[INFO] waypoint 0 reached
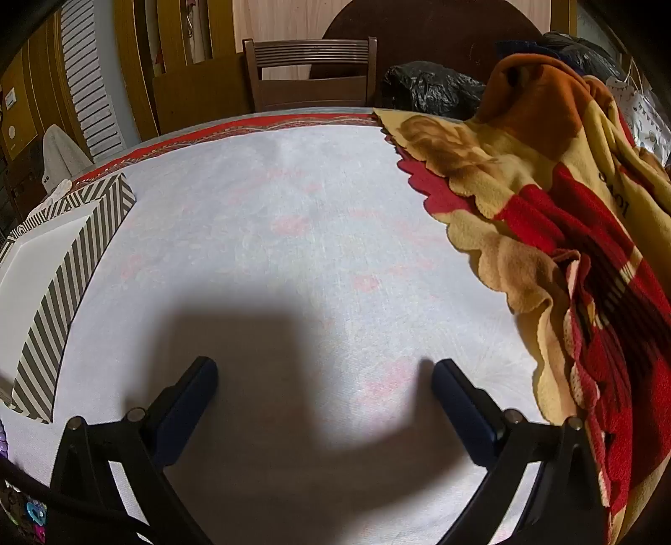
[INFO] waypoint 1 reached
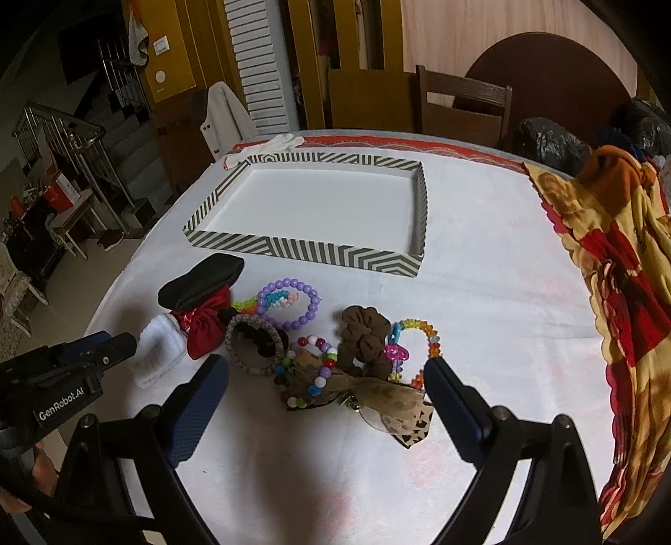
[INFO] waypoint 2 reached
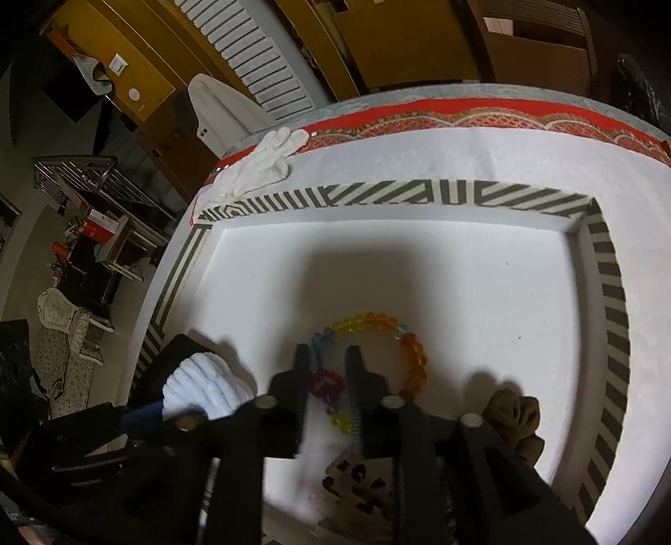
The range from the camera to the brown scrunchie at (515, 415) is 7 centimetres.
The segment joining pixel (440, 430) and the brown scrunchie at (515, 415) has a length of 5 centimetres.
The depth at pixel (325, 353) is 15 centimetres.
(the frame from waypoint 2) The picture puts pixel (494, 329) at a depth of 11 centimetres.
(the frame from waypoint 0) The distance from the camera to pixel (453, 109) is 45 centimetres.
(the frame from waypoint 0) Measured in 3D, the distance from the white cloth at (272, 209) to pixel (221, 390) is 13 centimetres.
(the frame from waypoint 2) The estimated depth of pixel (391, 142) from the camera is 22 centimetres.
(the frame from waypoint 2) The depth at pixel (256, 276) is 21 centimetres.
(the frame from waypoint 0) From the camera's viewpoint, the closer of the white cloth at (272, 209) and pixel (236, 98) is the white cloth at (272, 209).
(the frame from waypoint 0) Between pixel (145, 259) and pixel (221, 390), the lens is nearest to pixel (221, 390).
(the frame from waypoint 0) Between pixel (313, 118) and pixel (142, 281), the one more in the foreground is pixel (142, 281).
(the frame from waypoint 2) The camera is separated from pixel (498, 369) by 10 centimetres.
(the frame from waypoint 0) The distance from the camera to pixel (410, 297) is 14 centimetres.
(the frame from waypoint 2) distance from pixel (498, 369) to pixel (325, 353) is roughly 10 centimetres
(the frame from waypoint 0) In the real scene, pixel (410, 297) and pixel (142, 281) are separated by 17 centimetres, point to point.
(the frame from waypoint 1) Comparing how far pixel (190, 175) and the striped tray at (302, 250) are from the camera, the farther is pixel (190, 175).
